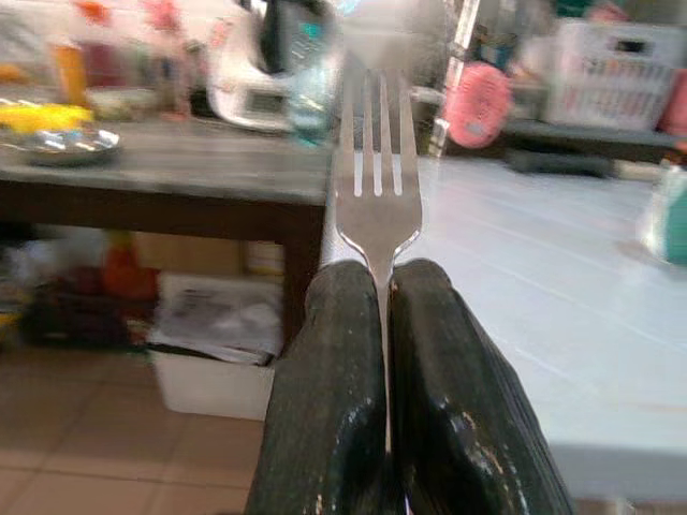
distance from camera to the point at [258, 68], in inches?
around 38.7 in
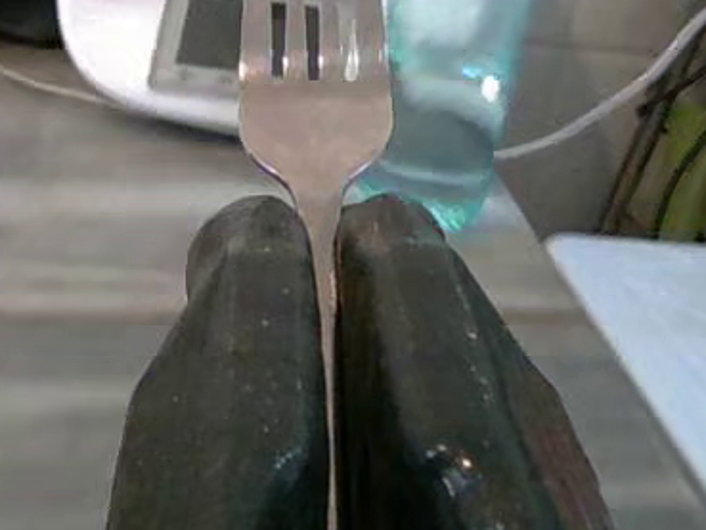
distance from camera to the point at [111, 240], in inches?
around 14.1 in
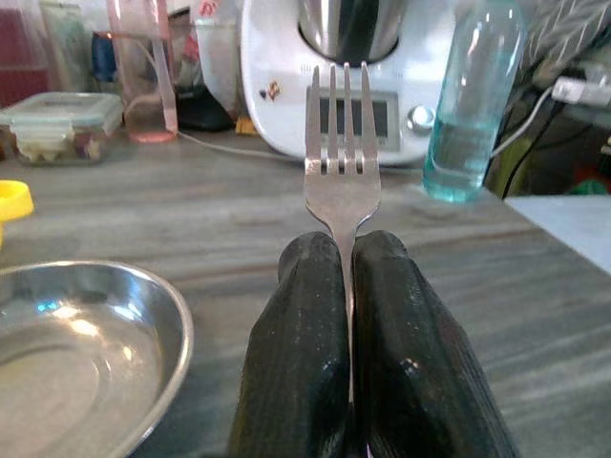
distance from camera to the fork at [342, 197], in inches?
around 4.6 in
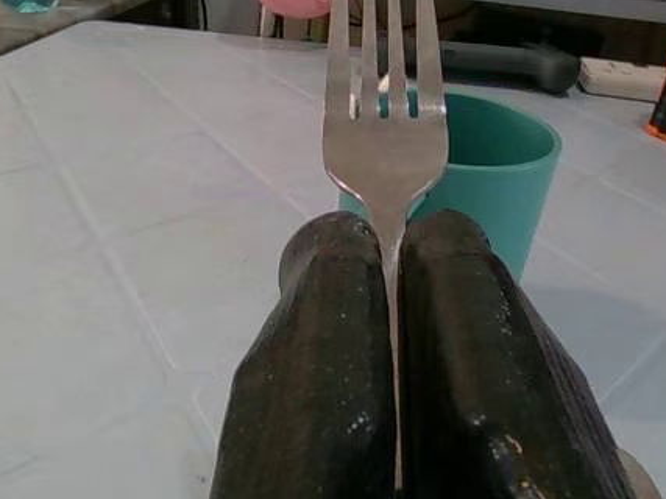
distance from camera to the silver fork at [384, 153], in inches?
around 4.4 in
